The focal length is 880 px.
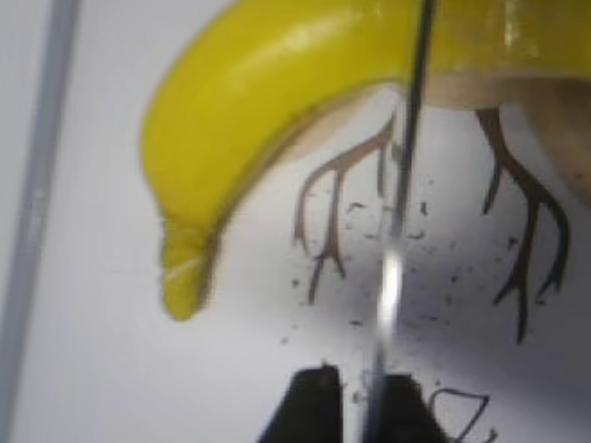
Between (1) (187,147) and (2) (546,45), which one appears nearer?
(2) (546,45)

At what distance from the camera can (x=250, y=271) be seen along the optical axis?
228 mm

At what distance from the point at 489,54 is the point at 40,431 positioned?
155 millimetres

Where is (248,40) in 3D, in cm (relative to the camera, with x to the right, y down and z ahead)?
(-1.0, -4.0, 19.2)

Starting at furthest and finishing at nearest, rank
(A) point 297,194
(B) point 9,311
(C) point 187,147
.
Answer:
(B) point 9,311 > (A) point 297,194 > (C) point 187,147

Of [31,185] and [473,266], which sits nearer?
[473,266]

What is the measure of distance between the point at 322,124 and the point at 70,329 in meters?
0.09

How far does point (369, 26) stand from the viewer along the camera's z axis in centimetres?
18.5

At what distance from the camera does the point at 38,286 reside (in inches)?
9.50

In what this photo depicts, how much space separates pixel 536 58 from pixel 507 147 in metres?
0.04

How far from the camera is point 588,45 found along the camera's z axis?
6.93 inches

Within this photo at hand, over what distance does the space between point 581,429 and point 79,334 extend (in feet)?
0.43

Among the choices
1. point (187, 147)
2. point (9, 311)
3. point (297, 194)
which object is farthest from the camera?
point (9, 311)

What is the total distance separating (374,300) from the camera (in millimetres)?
221

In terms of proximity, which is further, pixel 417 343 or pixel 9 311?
pixel 9 311

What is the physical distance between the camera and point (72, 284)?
23.9 centimetres

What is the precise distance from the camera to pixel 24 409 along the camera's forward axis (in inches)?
9.61

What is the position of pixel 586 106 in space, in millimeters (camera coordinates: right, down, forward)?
(69, -27, 207)

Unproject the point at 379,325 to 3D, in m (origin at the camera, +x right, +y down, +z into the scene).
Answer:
(0.021, 0.026, 0.221)

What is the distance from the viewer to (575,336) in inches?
8.32

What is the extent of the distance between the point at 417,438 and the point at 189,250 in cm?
12.8

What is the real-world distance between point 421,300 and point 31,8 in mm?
129

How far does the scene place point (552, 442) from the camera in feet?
0.70
